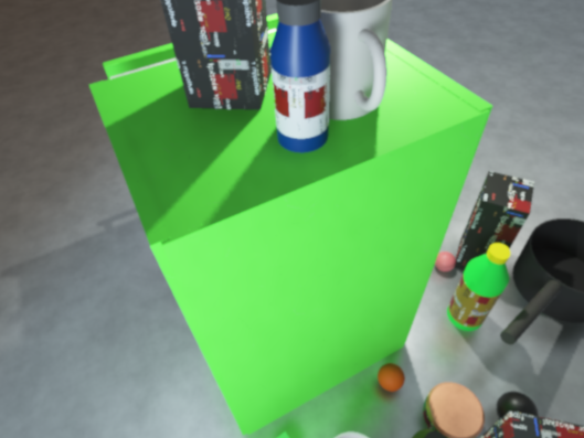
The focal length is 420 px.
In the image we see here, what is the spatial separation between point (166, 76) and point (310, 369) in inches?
16.91

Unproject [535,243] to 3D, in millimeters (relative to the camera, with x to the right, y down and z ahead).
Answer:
(488, 48, 845)

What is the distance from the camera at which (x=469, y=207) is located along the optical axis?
0.955 m

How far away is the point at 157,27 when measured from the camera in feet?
5.465

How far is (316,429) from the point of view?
66.3 centimetres

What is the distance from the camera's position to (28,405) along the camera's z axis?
704mm

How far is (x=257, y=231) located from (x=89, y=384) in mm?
583

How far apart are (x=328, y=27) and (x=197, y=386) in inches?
24.39

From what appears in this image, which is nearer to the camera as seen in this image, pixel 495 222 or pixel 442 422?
pixel 442 422

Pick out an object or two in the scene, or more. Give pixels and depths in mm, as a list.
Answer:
- ball (391, 376): 671 mm

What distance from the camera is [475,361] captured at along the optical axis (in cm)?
72.5

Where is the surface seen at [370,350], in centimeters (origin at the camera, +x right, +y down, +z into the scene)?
(12.5, 20.9, 66.9)

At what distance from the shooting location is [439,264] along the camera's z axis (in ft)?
2.708

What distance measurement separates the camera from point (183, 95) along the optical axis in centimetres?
41.5

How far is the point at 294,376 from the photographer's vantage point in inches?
23.05

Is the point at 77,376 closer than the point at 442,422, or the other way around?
the point at 442,422

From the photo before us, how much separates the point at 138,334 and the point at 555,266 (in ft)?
2.705
